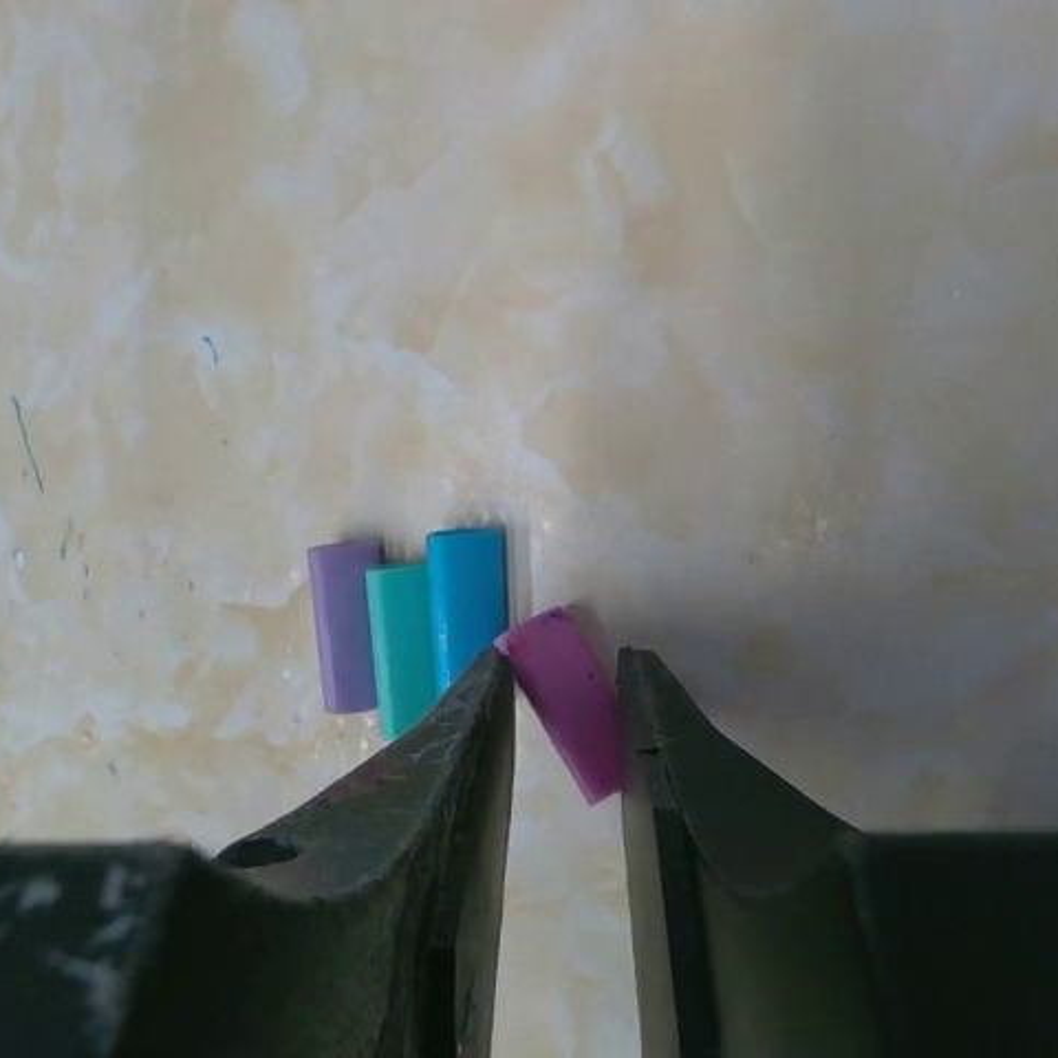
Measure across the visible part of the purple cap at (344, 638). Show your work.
Real span ≈ 3.1 cm
Endpoints: (344, 543), (344, 713)
Span in pixels = 713 − 543 = 170 px
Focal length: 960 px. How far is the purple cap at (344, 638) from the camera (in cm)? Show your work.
Depth = focal length × real span / span in pixels = 960 × 3.1 / 170 = 17.5 cm
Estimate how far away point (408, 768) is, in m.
0.10
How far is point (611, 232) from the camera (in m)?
0.15
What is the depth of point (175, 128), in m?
0.19
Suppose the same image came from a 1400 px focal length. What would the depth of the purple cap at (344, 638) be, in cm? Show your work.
Depth = focal length × real span / span in pixels = 1400 × 3.1 / 170 = 25.5 cm
